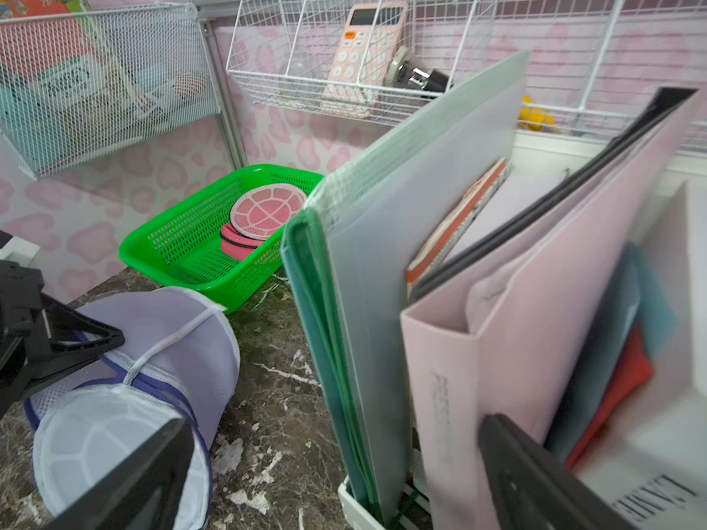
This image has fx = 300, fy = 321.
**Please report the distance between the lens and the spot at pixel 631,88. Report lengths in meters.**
Approximately 0.354 metres.

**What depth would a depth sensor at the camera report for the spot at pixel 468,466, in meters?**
Approximately 0.107 metres.

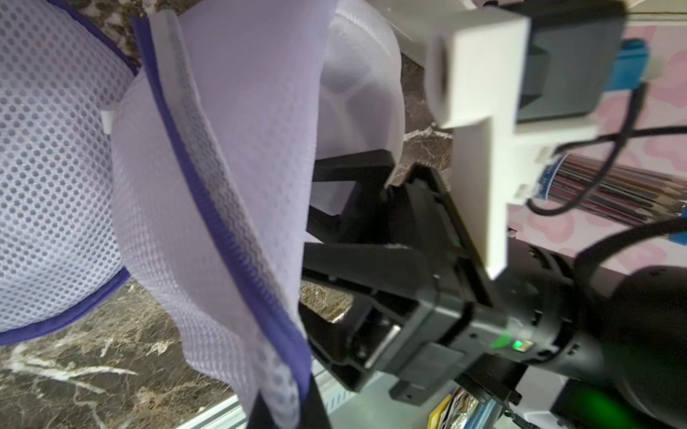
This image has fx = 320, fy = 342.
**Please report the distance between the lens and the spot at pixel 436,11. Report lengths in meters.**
Approximately 0.201 metres.

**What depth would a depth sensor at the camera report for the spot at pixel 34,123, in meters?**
Approximately 0.115 metres.

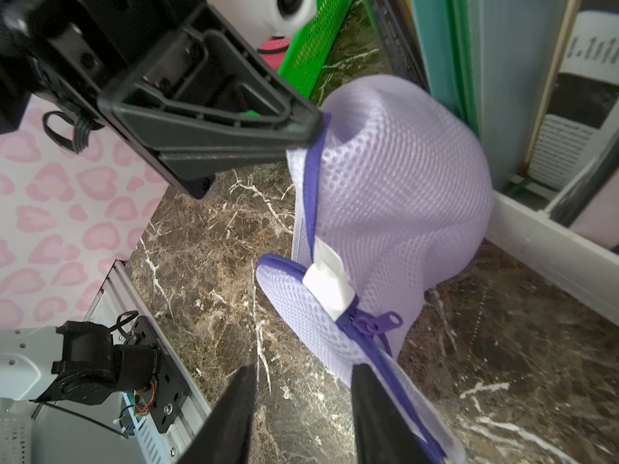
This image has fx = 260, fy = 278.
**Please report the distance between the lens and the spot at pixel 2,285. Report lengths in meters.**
Approximately 0.489 metres.

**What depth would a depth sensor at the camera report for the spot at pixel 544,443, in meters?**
Approximately 0.197 metres.

